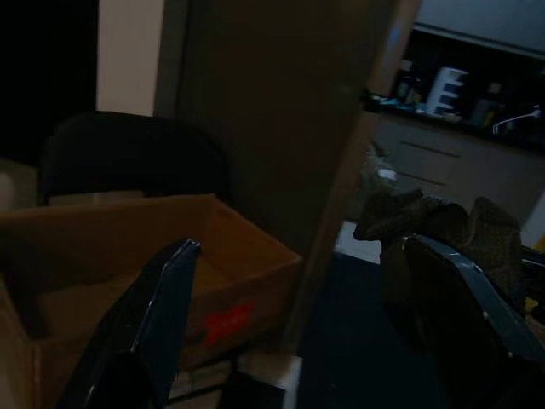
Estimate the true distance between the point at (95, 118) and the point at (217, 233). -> 0.375 m
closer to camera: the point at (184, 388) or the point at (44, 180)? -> the point at (44, 180)
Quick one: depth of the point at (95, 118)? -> 0.766 m
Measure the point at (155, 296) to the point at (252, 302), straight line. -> 0.575 m
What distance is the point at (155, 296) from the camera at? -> 0.078 m
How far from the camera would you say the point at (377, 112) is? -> 0.852 m
